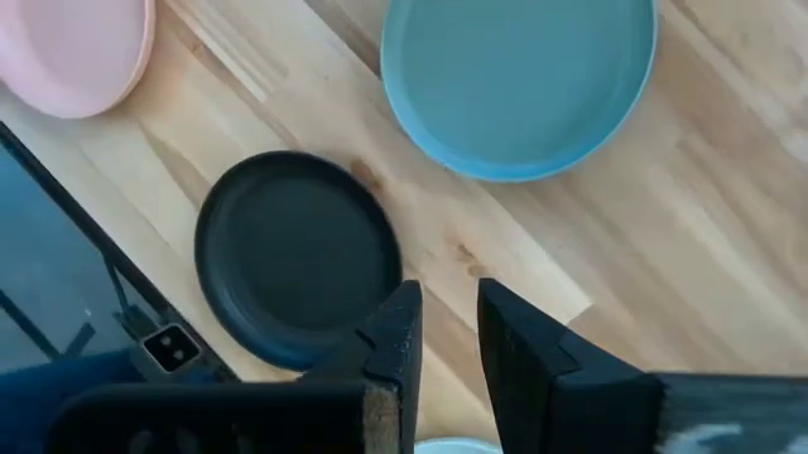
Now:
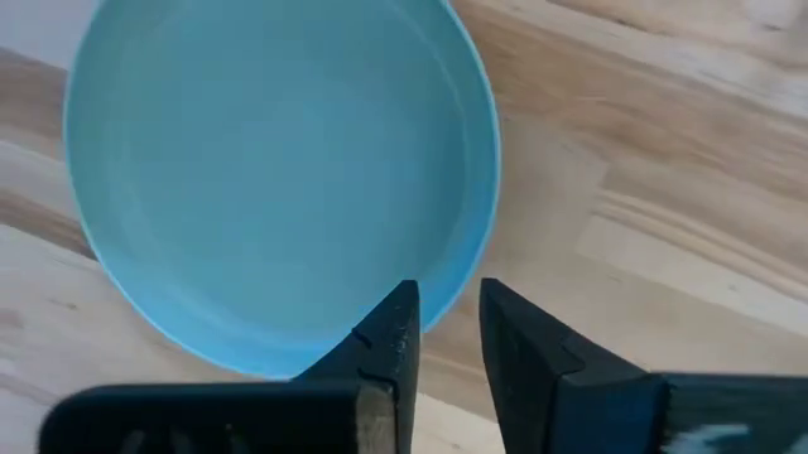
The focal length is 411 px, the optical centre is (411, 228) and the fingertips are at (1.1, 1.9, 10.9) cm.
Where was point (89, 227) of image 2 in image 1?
[383, 53]
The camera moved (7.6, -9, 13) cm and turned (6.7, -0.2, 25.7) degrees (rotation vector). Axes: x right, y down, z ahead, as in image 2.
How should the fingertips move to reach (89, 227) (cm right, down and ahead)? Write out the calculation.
In image 1: (383, 53)
Lens distortion: small
Corrected for the turn = (383, 53) rotated by (-6.7, 0.2, -25.7) degrees = (325, 133)
Parallax in x = 325 - 89 = 236 px
Pixels from centre = 325 - 411 = -86 px
Depth = (focal length * move right - pixels from centre * move ahead) / parallax = (411 * 7.6 - (-86) * 13) / 236 = (3123.6 - (-1118)) / 236 = 4241.6 / 236 = 18.0 cm
Right of the camera ≈ -14.3 cm
Down from the camera ≈ 0.0 cm
From the fingertips = (right, down, depth) - fingertips = (-14.3, 0.0, 18.0) - (1.1, 1.9, 10.9) = (-15.4, -1.9, 7.1) cm
Between the fingers? no
